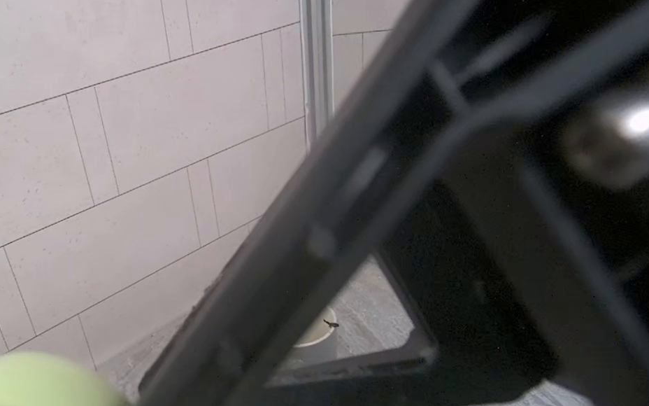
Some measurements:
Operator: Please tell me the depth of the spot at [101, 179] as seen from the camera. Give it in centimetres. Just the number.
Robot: 54
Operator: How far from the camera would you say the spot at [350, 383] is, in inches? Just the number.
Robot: 4
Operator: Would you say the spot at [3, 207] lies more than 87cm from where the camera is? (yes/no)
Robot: no
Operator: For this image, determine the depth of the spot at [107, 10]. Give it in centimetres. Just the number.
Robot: 52
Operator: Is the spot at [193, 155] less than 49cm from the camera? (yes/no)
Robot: no
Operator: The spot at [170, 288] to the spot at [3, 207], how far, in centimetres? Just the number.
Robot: 28
